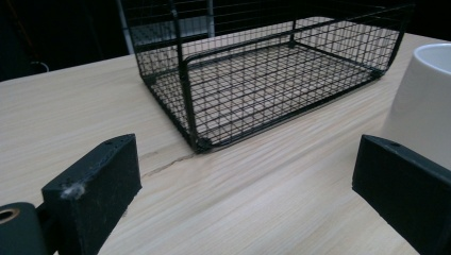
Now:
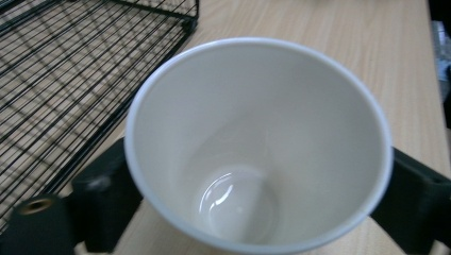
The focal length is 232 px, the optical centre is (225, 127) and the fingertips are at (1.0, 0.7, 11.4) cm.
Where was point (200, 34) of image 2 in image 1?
[382, 82]
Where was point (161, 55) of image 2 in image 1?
[342, 88]
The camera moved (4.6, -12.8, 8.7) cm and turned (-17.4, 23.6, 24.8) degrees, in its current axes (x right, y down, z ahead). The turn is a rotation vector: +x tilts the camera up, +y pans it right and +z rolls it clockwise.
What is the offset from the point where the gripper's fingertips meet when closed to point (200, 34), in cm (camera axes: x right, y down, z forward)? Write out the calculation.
Match in image 1: (382, 82)
Lens distortion: small
Corrected for the turn = (382, 82) rotated by (17.4, -23.6, -24.8) degrees = (236, -27)
Disparity in y = -27 - 34 = -61 px
Pixels from centre = -27 - 127 = -154 px
Depth = (focal length · move down - pixels from centre · move ahead) / disparity = (232 · (-12.8) - (-154) · 8.7) / (-61) = (-2969.6 - (-1339.8)) / (-61) = -1629.8 / (-61) = 26.7 cm
Right of the camera = (x - centre x) · depth / focal length = (200 - 225) · 26.7 / 232 = -2.9 cm
Down from the camera = (y - centre y) · depth / focal length = (34 - 127) · 26.7 / 232 = -10.7 cm
Offset = (right, down, depth) - fingertips = (-2.9, -10.7, 26.7) - (1.0, 0.7, 11.4) = (-3.9, -11.4, 15.3) cm
Would the fingertips close on that exact spot? no
